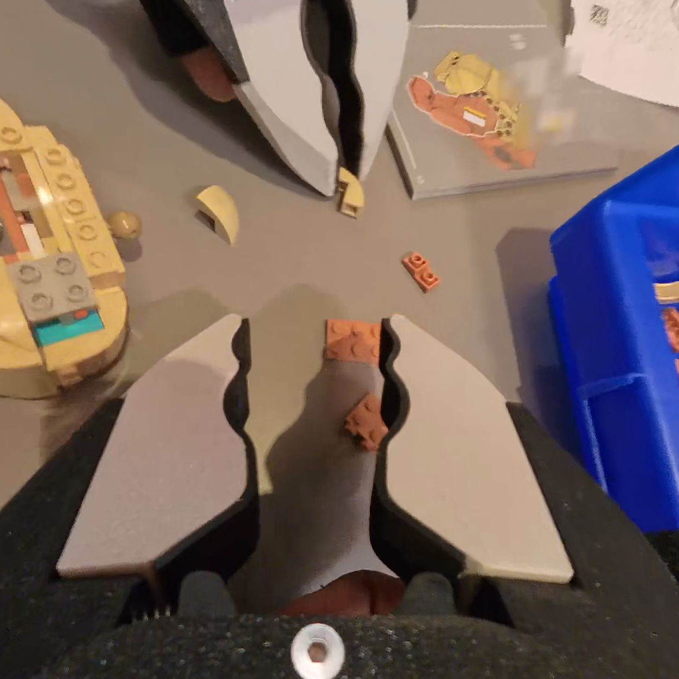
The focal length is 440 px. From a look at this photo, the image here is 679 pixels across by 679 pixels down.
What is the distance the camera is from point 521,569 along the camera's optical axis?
6.3cm

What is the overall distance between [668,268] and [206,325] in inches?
7.91

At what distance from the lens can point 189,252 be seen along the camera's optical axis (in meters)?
0.164

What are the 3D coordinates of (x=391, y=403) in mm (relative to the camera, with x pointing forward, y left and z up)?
(103, -12, -15)

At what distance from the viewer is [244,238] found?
0.172 meters

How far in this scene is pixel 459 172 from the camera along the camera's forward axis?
0.686 feet

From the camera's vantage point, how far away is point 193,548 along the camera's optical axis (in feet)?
0.206

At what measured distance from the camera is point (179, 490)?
7.1cm

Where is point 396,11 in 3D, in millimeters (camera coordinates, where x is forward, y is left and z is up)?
(153, -19, 110)

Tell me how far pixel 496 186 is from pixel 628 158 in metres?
0.093

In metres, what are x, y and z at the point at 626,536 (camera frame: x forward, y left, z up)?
(0.069, -0.044, -0.030)

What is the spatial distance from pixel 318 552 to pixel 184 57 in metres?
0.177

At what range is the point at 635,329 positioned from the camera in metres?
0.145

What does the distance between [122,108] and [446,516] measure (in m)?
0.190

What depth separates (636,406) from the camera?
14.3 cm

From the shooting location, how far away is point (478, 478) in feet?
0.252
